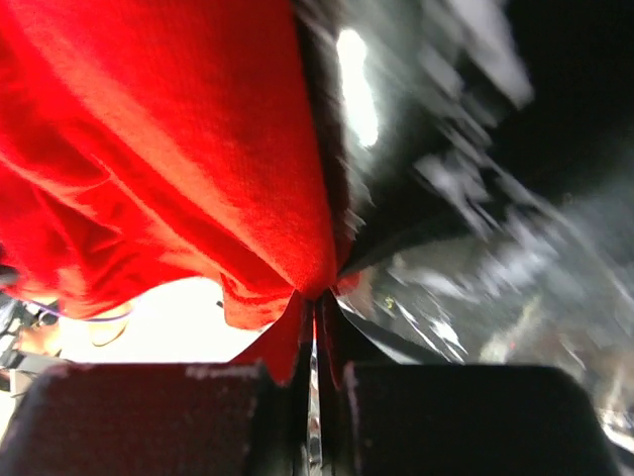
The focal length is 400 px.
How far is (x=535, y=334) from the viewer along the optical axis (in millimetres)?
86

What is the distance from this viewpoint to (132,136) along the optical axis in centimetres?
8.4

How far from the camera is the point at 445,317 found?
0.11 metres

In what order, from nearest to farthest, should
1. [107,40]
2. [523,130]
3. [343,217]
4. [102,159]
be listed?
[523,130], [107,40], [343,217], [102,159]

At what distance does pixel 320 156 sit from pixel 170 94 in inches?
1.05

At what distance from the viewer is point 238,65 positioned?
2.14 inches

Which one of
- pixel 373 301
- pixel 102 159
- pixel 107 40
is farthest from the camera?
pixel 373 301

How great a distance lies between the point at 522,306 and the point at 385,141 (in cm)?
4.7

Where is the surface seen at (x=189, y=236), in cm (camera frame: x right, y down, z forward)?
(-4.0, 0.0, 12.3)

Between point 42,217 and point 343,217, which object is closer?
point 343,217

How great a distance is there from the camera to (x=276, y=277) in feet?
0.43

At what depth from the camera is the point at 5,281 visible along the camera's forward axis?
149 mm

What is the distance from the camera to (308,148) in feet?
0.22

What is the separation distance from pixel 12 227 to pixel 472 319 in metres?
0.15

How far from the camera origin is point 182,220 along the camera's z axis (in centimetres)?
12.0

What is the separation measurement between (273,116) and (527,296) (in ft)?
0.18

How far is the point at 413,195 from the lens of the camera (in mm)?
63

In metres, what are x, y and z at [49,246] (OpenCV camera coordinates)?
(-0.097, 0.003, 0.143)

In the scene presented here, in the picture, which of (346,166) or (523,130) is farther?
(346,166)

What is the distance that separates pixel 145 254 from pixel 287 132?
0.375ft

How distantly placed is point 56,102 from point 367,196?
82 mm

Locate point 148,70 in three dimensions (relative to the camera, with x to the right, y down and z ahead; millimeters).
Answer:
(-26, -26, 62)

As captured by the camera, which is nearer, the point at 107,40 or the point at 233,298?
the point at 107,40
